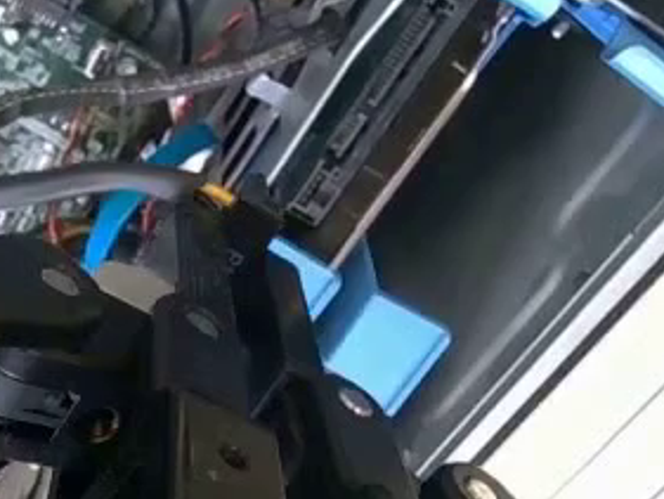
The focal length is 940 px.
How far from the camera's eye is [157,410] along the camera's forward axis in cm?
9.6

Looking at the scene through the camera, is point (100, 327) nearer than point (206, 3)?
Yes

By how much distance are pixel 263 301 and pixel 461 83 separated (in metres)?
0.08

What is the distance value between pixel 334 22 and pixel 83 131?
0.477 feet

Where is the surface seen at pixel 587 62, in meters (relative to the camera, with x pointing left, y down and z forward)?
(-0.068, -0.050, 0.268)

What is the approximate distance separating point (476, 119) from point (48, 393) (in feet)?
0.74

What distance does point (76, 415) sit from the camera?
0.11m

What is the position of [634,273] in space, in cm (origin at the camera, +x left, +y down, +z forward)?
(-6.3, 0.5, 20.9)

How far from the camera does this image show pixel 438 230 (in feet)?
0.96

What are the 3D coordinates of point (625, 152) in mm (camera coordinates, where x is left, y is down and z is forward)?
(-68, -22, 234)

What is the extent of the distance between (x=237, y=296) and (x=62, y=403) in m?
0.05

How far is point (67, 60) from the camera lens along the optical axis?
0.33m

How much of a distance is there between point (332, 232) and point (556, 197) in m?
0.07

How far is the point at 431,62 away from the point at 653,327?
0.24 m

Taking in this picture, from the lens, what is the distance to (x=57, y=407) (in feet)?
0.34

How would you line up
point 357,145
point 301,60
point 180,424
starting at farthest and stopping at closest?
point 301,60 > point 357,145 > point 180,424

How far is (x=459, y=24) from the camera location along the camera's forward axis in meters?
0.20

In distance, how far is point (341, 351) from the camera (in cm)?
22.5

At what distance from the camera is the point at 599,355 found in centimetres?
40.7

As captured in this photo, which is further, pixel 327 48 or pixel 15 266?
pixel 327 48

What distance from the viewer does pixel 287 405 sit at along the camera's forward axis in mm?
127

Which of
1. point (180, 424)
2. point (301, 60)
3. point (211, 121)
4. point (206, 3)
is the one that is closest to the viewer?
point (180, 424)

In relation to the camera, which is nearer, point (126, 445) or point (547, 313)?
point (126, 445)
